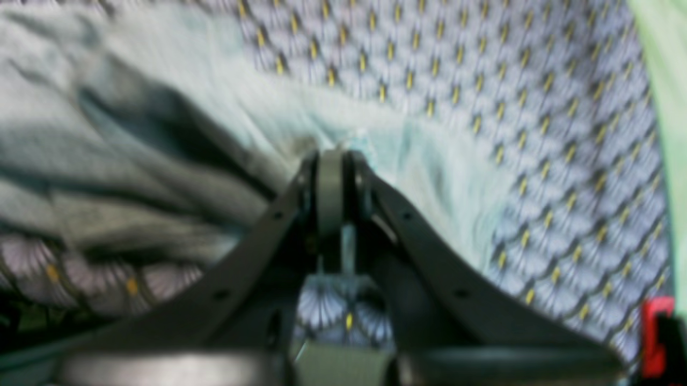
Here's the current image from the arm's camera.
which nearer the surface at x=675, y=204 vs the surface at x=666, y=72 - the surface at x=675, y=204
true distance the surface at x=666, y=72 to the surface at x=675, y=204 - 0.131 m
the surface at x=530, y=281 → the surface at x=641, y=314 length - 0.087 m
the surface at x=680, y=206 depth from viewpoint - 0.226 m
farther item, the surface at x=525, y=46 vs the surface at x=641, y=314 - the surface at x=525, y=46
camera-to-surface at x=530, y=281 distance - 0.191 m
